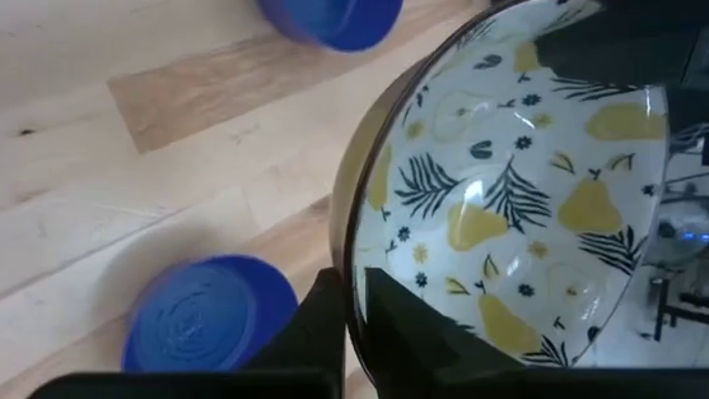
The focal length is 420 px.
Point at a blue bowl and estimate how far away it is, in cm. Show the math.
Location: (334, 13)
Opposite edges: (266, 15), (397, 15)
Size in pixels = 397 - 266 = 131 px
Real size ≈ 9.3 cm
Depth = focal length · real size / size in pixels = 420 · 9.3 / 131 = 29.8 cm
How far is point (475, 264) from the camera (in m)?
0.15
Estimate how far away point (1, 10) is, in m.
0.20
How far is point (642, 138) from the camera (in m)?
0.14
